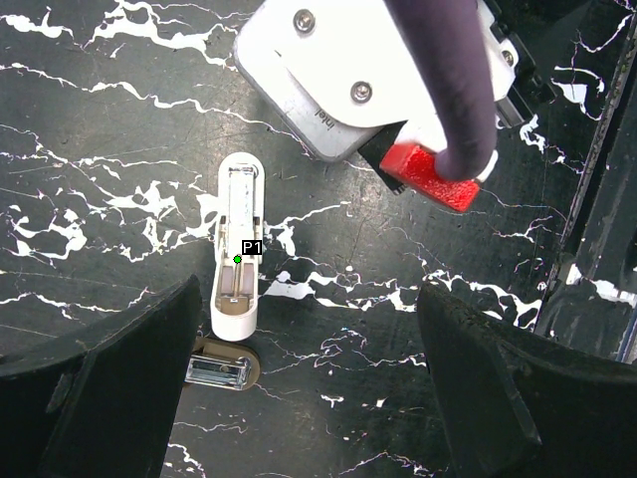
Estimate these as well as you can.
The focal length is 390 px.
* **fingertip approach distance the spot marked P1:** 50 millimeters.
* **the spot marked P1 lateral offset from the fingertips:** 40 millimeters left.
